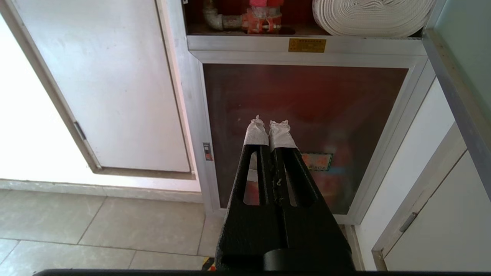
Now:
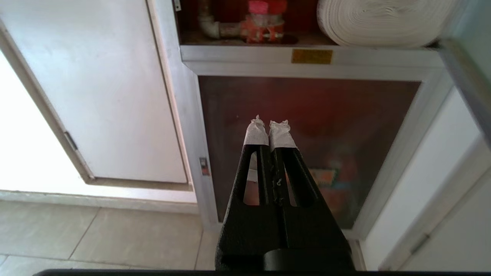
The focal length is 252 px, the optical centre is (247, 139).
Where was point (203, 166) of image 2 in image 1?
[206, 151]
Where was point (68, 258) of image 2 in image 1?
[77, 242]
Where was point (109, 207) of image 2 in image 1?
[115, 196]
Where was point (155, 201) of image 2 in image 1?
[159, 190]
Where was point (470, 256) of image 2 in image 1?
[451, 228]
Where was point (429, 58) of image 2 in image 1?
[414, 47]
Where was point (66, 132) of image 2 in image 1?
[76, 122]
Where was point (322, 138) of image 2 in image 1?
[317, 123]
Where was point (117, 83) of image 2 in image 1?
[126, 74]
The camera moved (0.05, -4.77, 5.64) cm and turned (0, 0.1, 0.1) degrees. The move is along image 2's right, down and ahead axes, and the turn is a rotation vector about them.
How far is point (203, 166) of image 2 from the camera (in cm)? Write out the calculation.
In image 1: (206, 151)
Lens distortion: small
Corrected for the turn = (206, 151) rotated by (0, -0.1, -0.1) degrees = (206, 151)
Shift in y = 151 - 166 = -15 px
Pixels from centre = 151 - 139 = 12 px
Depth = (focal length · move down - pixels from centre · move ahead) / shift = (252 · (-4.77) - 12 · 5.64) / (-15) = (-1202.04 - 67.68) / (-15) = -1269.72 / (-15) = 84.6 cm
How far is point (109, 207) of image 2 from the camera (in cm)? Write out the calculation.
In image 1: (115, 196)
Lens distortion: small
Corrected for the turn = (115, 196) rotated by (0, -0.1, -0.1) degrees = (115, 196)
Shift in y = 196 - 207 = -11 px
Pixels from centre = 196 - 139 = 57 px
Depth = (focal length · move down - pixels from centre · move ahead) / shift = (252 · (-4.77) - 57 · 5.64) / (-11) = (-1202.04 - 321.48) / (-11) = -1523.52 / (-11) = 138.5 cm
